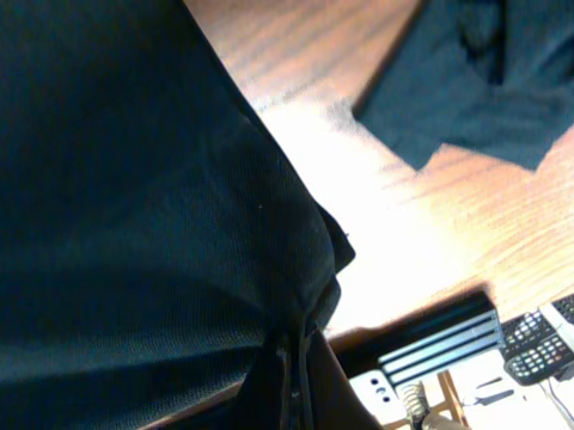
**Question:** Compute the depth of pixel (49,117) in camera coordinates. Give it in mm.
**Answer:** about 172 millimetres

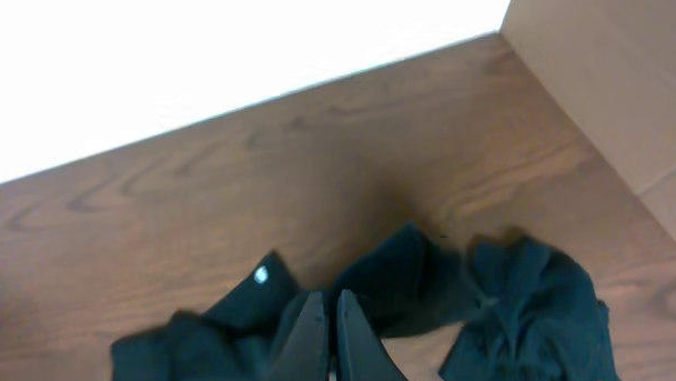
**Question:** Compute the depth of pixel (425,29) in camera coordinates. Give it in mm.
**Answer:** about 676 millimetres

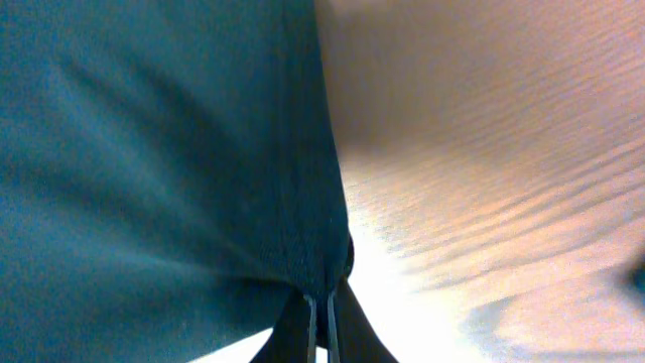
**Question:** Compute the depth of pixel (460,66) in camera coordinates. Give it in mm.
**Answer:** about 177 millimetres

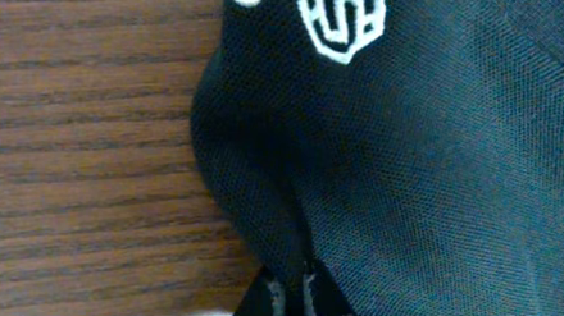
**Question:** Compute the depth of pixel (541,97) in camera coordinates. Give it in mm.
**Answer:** about 107 millimetres

